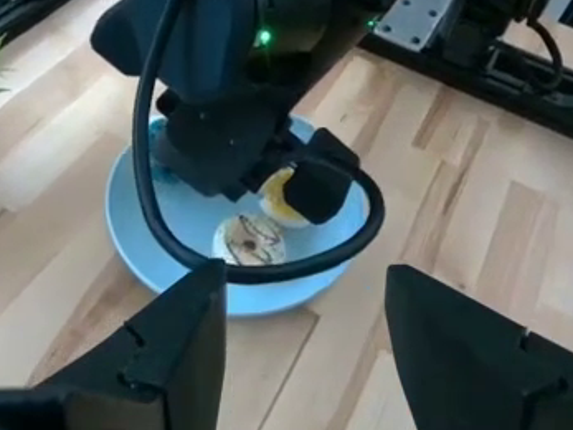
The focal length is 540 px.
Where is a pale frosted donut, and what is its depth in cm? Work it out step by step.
Position in the image: (248, 237)
Edges: (213, 240), (283, 240)
Apparent size = 283 - 213 = 70 px
Physical size ~ 4.8 cm
Depth = focal length * physical size / apparent size = 540 * 4.8 / 70 = 37.0 cm
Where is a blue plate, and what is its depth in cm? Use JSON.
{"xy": [192, 212], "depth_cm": 39.2}
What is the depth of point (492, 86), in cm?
49.8
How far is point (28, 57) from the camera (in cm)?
47.5
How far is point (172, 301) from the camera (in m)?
0.084
